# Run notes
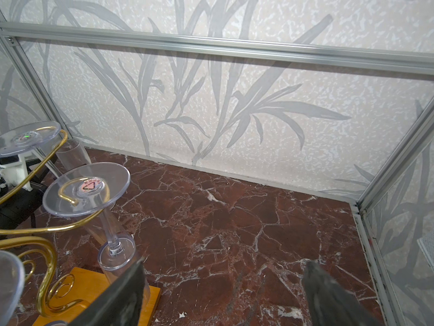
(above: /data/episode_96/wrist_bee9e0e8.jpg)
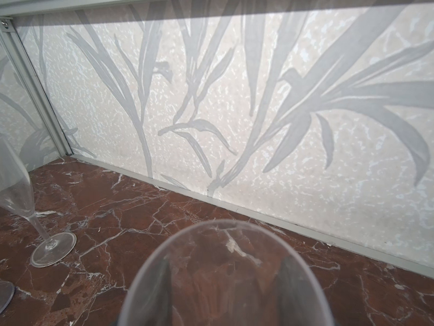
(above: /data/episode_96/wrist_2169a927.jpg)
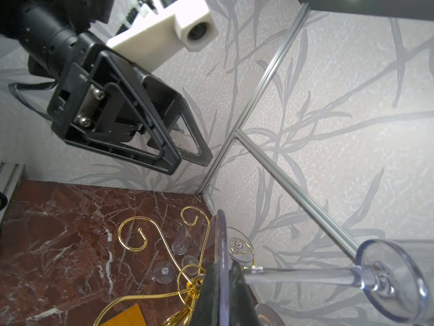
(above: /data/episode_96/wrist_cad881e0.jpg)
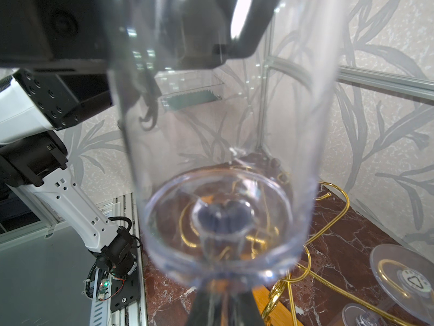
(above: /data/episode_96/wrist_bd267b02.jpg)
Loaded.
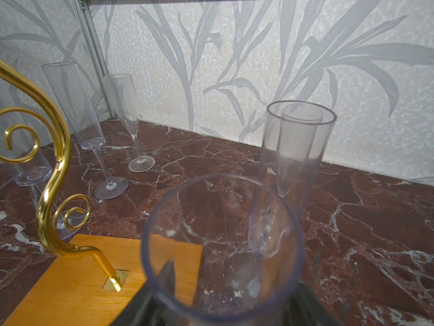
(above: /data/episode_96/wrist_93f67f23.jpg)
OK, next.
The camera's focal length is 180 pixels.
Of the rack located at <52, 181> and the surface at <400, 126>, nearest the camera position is the rack located at <52, 181>.
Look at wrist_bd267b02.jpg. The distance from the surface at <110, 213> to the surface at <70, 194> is 38.5 cm.
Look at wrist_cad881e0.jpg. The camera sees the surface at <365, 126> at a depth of 54.9 cm.
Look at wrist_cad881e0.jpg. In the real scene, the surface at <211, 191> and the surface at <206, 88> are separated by 52.2 cm, point to point.
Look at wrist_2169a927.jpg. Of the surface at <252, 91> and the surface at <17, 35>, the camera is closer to the surface at <252, 91>.
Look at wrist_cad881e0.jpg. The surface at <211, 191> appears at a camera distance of 104.1 cm.
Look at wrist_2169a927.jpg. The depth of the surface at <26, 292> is 29.5 cm.
